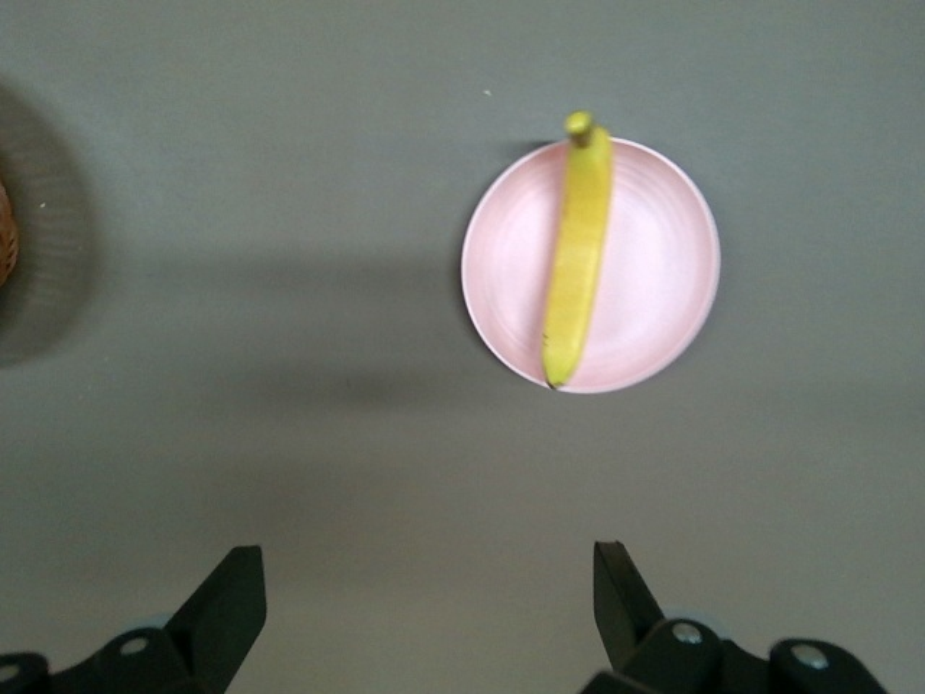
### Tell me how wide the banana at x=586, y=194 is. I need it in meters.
Approx. 0.036 m

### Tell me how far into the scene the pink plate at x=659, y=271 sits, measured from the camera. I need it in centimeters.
Approx. 44.9 cm

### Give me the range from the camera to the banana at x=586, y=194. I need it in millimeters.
Approx. 421 mm

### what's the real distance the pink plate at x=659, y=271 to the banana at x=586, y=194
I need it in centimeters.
Approx. 8.9 cm

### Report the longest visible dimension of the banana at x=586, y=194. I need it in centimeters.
Approx. 20.1 cm

